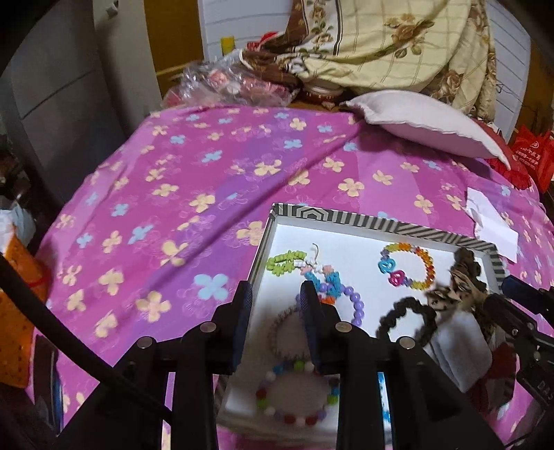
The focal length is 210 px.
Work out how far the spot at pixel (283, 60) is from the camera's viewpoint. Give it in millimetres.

578 millimetres from the camera.

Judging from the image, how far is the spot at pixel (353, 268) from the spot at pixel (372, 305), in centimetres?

4.7 centimetres

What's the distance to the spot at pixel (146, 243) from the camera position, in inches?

About 9.5 inches from the camera.

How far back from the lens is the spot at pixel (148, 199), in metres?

Its depth is about 0.310 metres.

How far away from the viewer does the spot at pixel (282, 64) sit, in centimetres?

I'd say 57.3 centimetres.

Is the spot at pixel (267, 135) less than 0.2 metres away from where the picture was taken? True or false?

false

